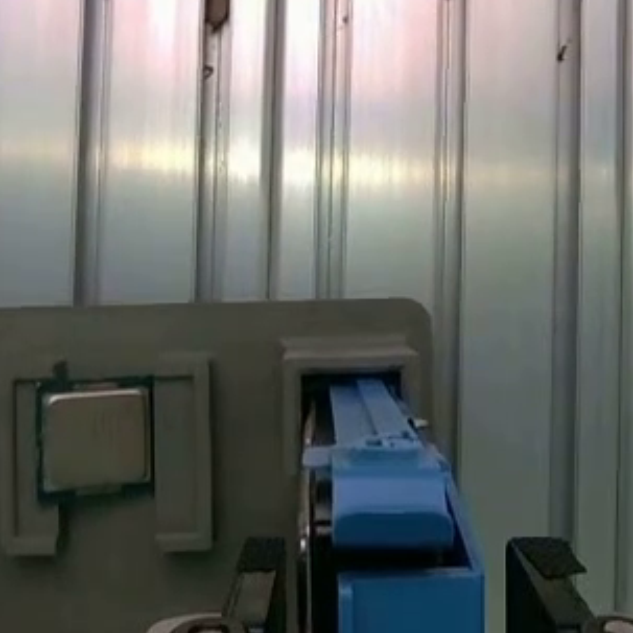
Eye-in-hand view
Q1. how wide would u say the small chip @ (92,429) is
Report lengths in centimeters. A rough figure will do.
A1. 3 centimeters.

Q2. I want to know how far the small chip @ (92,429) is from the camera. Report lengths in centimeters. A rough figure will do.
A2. 25 centimeters.

